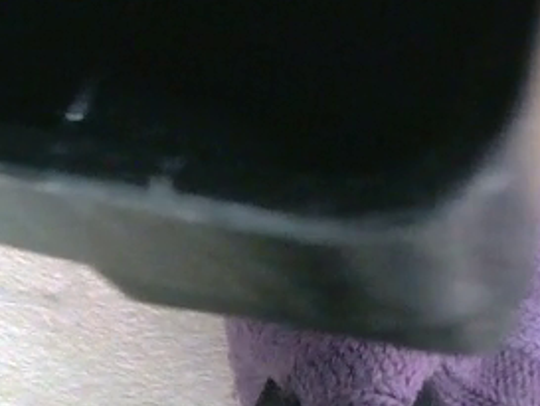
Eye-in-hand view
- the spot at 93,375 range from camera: 112 mm.
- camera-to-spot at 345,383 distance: 78 mm.
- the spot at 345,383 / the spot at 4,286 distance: 56 mm.
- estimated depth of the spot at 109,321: 114 mm.
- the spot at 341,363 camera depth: 79 mm.
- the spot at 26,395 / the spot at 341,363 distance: 50 mm.
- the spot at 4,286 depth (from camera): 112 mm.
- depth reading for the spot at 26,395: 109 mm.
